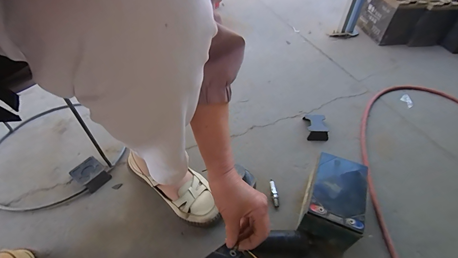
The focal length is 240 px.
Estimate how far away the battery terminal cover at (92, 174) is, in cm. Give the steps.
Endpoints: (77, 182), (101, 163)
Actual size: about 7.2 cm
Size in the image = sqrt((101 - 77)^2 + (182 - 163)^2) = 31 px
Distance = focal length * actual size / size in the image = 240 * 7.2 / 31 = 55.7 cm
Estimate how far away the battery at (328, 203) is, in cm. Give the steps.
Endpoints: (348, 160), (326, 248)
Actual size: about 18.7 cm
Size in the image = sqrt((348 - 326)^2 + (248 - 160)^2) = 91 px
Distance = focal length * actual size / size in the image = 240 * 18.7 / 91 = 49.3 cm
